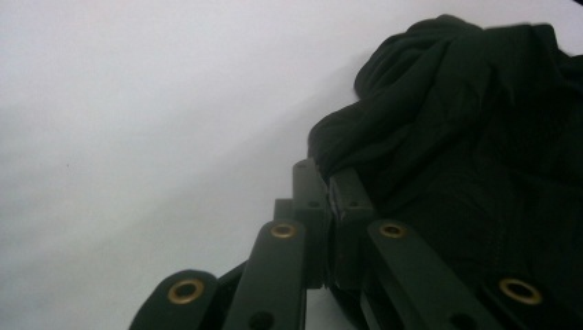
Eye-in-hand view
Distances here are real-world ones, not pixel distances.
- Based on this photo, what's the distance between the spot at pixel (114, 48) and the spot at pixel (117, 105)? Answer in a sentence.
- A straight line from the spot at pixel (114, 48) to the spot at pixel (117, 105) would be 53 mm long.
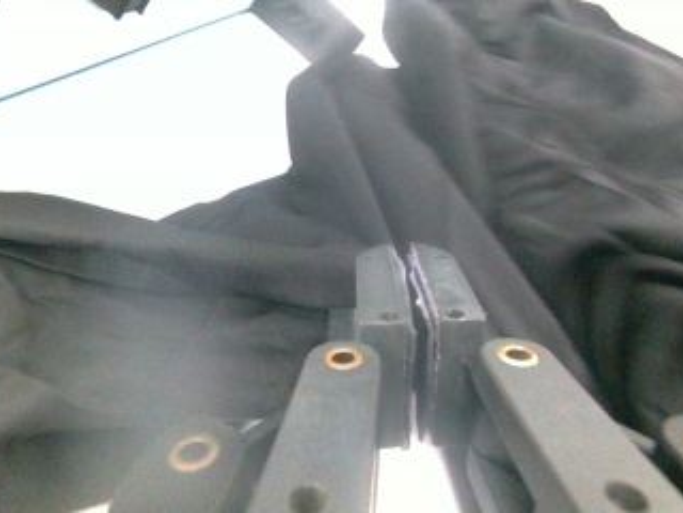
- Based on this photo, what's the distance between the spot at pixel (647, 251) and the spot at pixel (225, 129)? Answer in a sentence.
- A straight line from the spot at pixel (647, 251) to the spot at pixel (225, 129) would be 195 mm long.
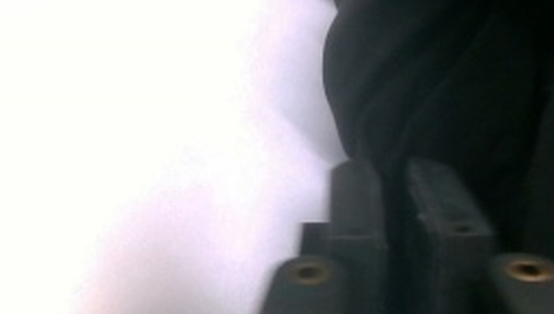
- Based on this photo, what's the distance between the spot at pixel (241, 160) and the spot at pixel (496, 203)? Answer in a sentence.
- A straight line from the spot at pixel (241, 160) to the spot at pixel (496, 203) would be 66 mm long.
